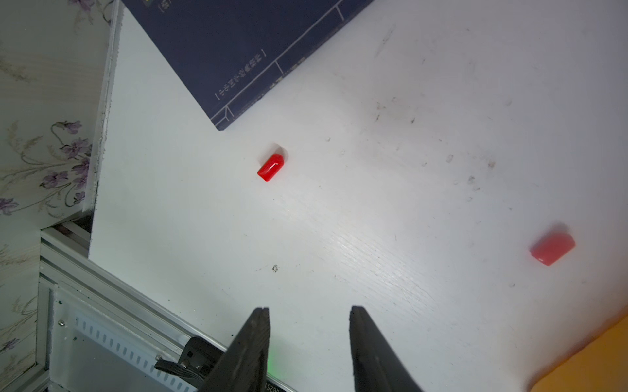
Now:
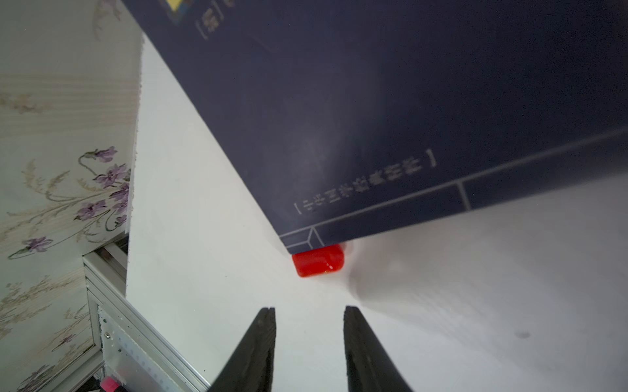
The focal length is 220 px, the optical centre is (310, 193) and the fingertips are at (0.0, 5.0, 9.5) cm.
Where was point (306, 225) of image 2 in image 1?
[223, 105]
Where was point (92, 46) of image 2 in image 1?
[72, 39]
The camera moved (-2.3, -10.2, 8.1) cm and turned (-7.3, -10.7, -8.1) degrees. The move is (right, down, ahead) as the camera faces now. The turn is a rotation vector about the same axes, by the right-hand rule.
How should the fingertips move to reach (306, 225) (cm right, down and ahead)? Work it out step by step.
Same point in image 1: (223, 105)
Lens distortion: small, but non-square pixels can throw off triangulation
Depth by eye: about 8.6 cm
Right of the camera = (x - centre x) * depth / focal length = (306 - 310) * 8.6 / 220 = -0.2 cm
Down from the camera = (y - centre y) * depth / focal length = (225 - 193) * 8.6 / 220 = 1.3 cm
Offset = (right, down, depth) - fingertips = (-0.2, 1.3, 8.6) - (0.0, 5.0, 9.5) = (-0.2, -3.7, -0.9) cm
If I closed now, would that point be between the fingertips? no
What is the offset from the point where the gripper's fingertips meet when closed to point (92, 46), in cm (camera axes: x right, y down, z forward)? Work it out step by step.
Same point in image 1: (72, 39)
Lens distortion: small
Without the rotation = (72, 39) rotated by (7.3, 10.7, 8.1) degrees = (151, -6)
Disparity in x = 151 - 92 = 59 px
Pixels from centre = 151 - 310 = -159 px
Depth = (focal length * move right - pixels from centre * move ahead) / disparity = (220 * (-2.3) - (-159) * 8.1) / 59 = (-506 - (-1287.9)) / 59 = 781.9 / 59 = 13.3 cm
Right of the camera: about -13.3 cm
Down from the camera: about -8.4 cm
Offset = (right, down, depth) - fingertips = (-13.3, -8.4, 13.3) - (0.0, 5.0, 9.5) = (-13.3, -13.4, 3.8) cm
If I closed now, would that point be between the fingertips? no
